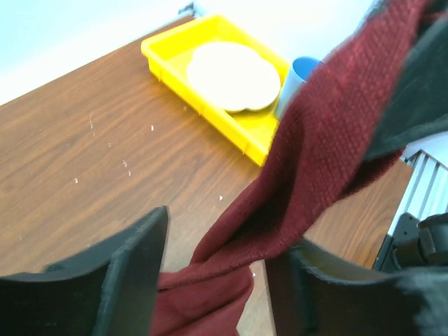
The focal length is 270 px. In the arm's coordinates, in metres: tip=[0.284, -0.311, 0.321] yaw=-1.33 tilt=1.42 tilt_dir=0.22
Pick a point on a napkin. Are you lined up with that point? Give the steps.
Napkin: pixel (301, 175)
Going straight down, the gripper lands at: (187, 292)
Error right in the image ≈ 0.010 m
Error up in the image ≈ -0.026 m, ignoring height (the point only appears above the landing spot because of the viewpoint)
Image right, in the arm's axes = (cos(yaw), sin(yaw)) = (cos(-1.33), sin(-1.33)) = (0.238, -0.971)
Image up, in the arm's axes = (-sin(yaw), cos(yaw)) = (0.971, 0.238)
Move = error right × image right + error up × image up = 0.010 × (0.238, -0.971) + (-0.026) × (0.971, 0.238) = (-0.023, -0.016) m
New position = tip + move = (0.284, -0.311) + (-0.023, -0.016) = (0.261, -0.327) m
Length of the move = √((-0.023)² + (-0.016)²) = 0.028 m
Lined up (within 0.02 m)? 0.028 ≥ 0.02, so no
